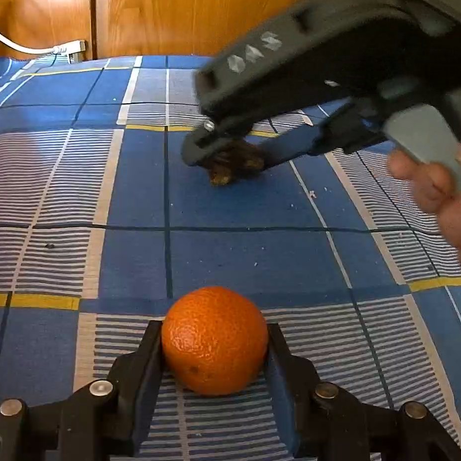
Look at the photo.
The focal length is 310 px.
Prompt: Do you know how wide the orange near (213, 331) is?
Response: 3.6 centimeters.

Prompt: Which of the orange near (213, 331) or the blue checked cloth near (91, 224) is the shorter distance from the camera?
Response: The orange.

